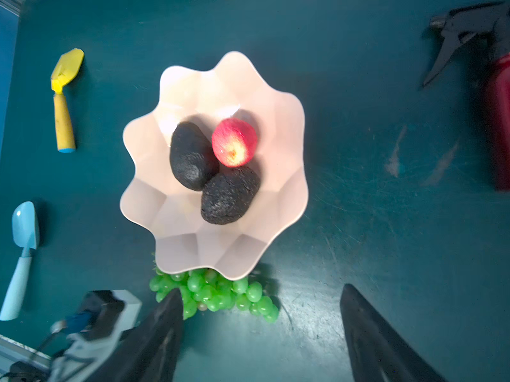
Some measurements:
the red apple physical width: 5.4 centimetres.
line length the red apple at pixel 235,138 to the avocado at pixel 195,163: 5.9 centimetres.
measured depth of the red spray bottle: 21.6 centimetres.
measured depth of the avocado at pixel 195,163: 26.4 centimetres.
